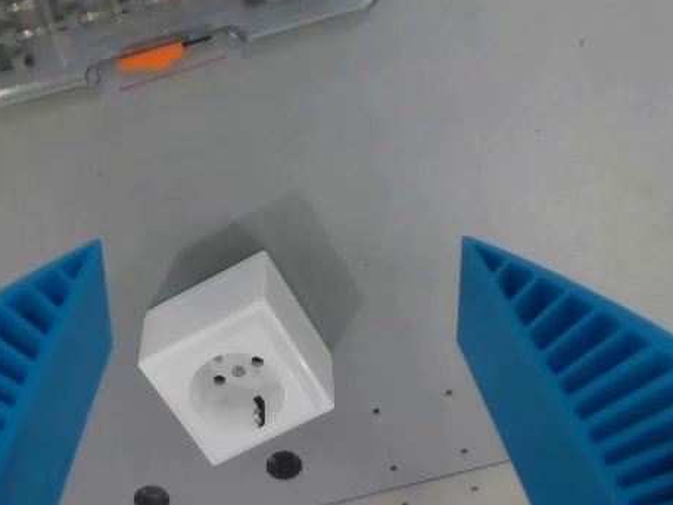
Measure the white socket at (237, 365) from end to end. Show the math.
Physical size ≈ 7.2 cm
Endpoints: (196, 286), (274, 434)
Apparent size = √((274 − 196)² + (434 − 286)²) = 167 px
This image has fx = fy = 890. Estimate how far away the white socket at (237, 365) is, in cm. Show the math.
Depth = focal length × physical size ÷ apparent size = 890 × 7.2 ÷ 167 = 38.4 cm
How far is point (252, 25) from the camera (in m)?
0.331
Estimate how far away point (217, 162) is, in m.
0.373
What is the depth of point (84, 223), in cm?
38.4
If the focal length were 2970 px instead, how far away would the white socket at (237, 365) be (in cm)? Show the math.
Depth = focal length × physical size ÷ apparent size = 2970 × 7.2 ÷ 167 = 128.0 cm
